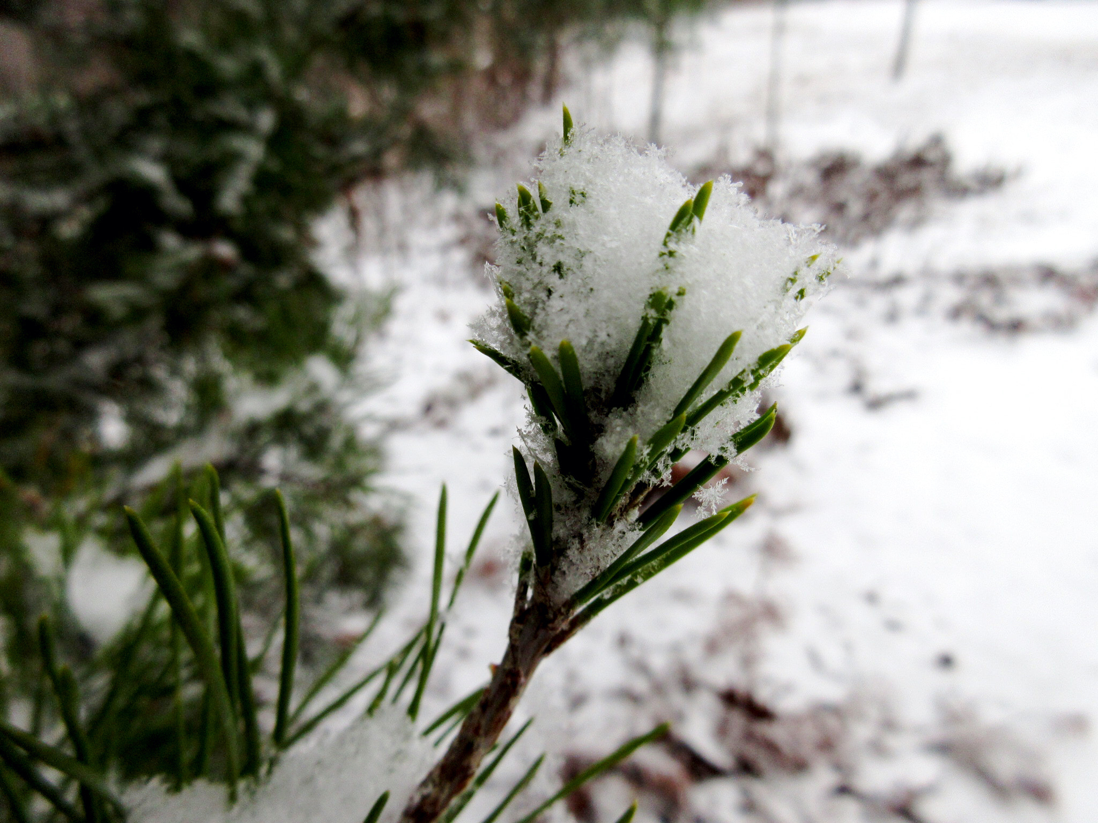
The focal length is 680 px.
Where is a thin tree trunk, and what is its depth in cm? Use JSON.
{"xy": [658, 78], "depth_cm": 394.7}
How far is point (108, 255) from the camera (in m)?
0.555
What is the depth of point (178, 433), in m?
0.446
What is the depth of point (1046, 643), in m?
0.777
